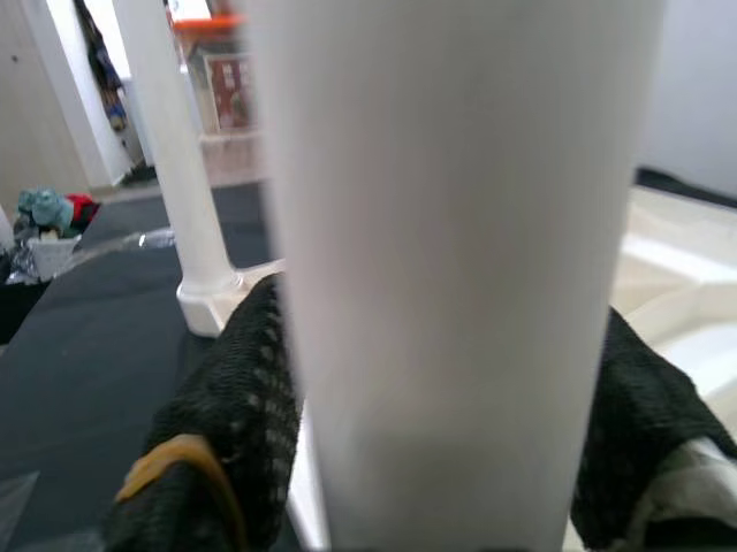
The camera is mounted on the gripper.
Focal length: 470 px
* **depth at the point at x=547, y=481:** 6.0 cm.
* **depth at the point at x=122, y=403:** 33.2 cm.
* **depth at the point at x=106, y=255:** 55.5 cm.
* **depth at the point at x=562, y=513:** 6.5 cm.
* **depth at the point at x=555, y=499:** 6.2 cm.
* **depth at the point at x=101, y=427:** 31.1 cm.
